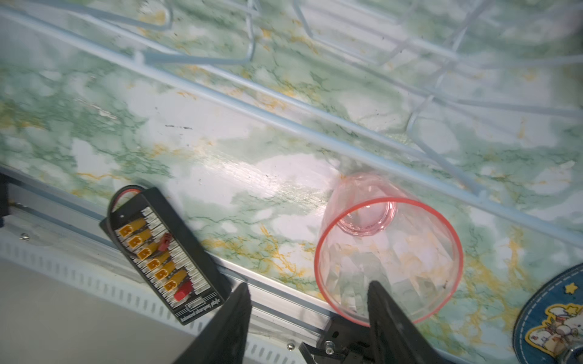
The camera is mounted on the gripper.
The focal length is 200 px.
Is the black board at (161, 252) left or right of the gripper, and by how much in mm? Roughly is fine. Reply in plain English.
Roughly 153 mm to the left.
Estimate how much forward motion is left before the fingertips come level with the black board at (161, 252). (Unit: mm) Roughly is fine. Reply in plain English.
Approx. 97 mm.
